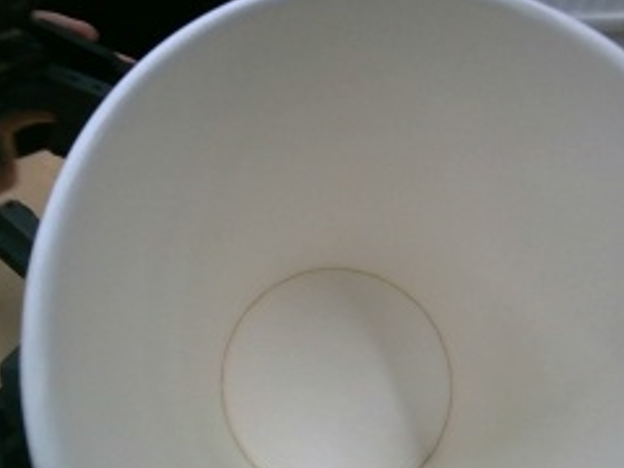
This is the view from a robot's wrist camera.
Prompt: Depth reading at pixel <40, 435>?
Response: 55 millimetres.

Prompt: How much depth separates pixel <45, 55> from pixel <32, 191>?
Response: 205 millimetres.

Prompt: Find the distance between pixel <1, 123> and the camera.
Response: 233 millimetres.

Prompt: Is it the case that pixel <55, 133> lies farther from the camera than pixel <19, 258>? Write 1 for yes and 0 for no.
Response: 1

